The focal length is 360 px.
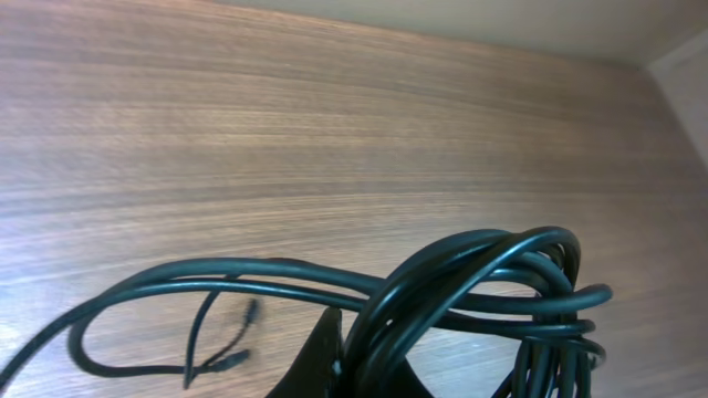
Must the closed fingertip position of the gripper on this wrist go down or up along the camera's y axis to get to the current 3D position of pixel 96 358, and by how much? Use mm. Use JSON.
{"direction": "down", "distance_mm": 71}

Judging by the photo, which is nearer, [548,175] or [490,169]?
[490,169]

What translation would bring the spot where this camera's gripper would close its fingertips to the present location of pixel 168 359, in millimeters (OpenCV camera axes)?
(-128, 77, 151)

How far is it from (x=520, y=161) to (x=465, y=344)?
248mm

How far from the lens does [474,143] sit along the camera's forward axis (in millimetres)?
441

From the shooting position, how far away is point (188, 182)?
299 mm

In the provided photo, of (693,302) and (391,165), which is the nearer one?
(391,165)

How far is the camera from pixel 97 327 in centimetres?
23.9

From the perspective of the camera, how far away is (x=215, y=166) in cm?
31.3

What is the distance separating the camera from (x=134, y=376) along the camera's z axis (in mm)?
236

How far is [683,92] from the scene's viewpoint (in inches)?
25.91

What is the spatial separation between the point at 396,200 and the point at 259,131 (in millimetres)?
151

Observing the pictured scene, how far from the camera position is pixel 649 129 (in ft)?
2.008

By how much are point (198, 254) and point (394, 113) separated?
257 mm

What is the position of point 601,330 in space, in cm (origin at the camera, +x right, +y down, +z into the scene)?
(27.6, 14.6, 39.7)

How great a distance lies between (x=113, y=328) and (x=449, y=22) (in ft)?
1.689

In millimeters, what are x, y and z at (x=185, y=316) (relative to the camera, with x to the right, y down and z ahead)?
(-124, 85, 260)

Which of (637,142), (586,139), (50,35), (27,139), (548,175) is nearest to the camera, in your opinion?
(27,139)

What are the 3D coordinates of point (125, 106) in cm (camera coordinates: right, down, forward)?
(-19.7, -8.0, 30.5)

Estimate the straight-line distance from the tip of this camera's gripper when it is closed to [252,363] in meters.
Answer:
0.204

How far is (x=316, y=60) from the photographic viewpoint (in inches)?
15.87

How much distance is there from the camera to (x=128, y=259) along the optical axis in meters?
0.262

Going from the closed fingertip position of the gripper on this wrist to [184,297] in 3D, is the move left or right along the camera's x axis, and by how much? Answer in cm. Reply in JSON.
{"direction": "left", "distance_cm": 12.6}

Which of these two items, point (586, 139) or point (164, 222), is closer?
point (164, 222)

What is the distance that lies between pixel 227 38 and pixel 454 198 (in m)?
0.295

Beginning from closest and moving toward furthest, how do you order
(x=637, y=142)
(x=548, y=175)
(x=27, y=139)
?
(x=27, y=139)
(x=548, y=175)
(x=637, y=142)

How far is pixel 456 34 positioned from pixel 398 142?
0.765 ft
